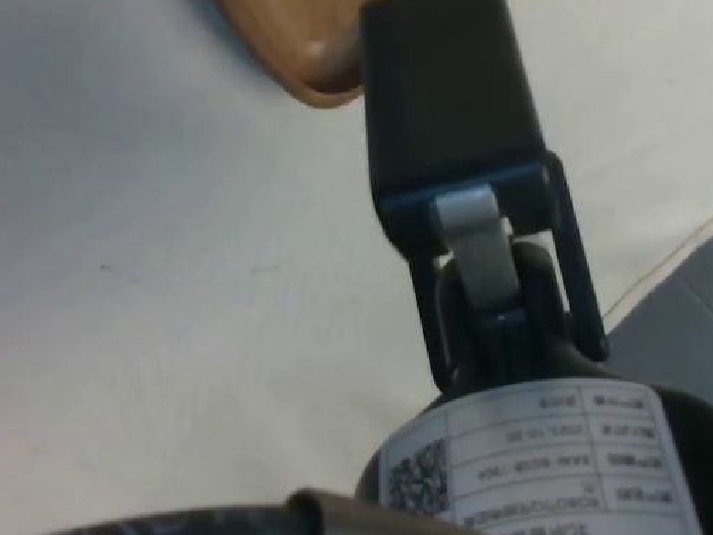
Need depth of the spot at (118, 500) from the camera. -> 0.508 metres
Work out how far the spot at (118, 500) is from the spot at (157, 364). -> 0.119 metres
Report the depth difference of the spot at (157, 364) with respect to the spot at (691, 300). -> -0.765 metres
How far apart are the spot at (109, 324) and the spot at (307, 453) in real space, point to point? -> 0.194 metres
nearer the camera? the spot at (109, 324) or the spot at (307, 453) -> The spot at (109, 324)
